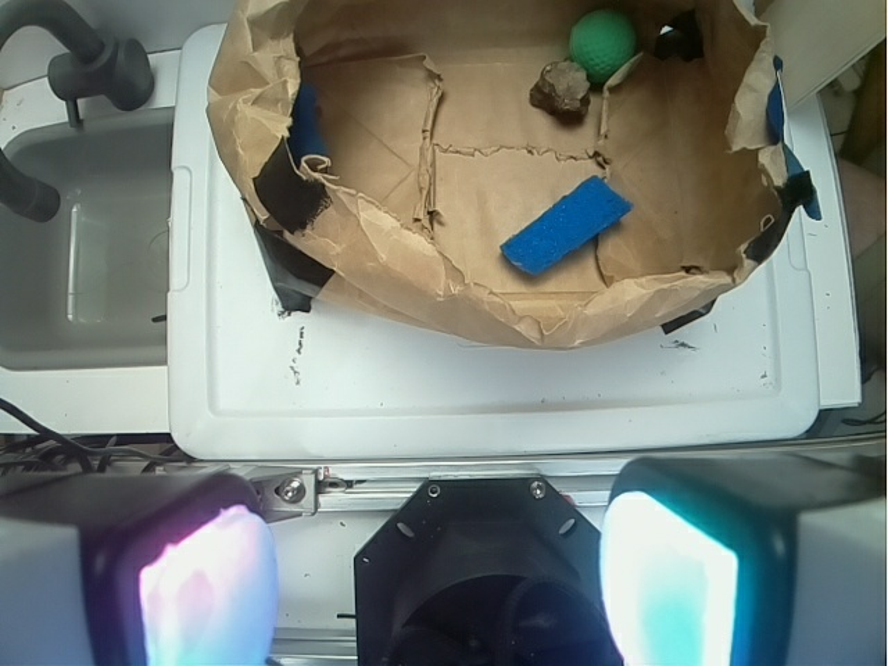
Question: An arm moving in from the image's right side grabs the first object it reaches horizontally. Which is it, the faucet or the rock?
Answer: The rock

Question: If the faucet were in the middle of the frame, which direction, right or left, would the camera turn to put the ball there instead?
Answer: Right

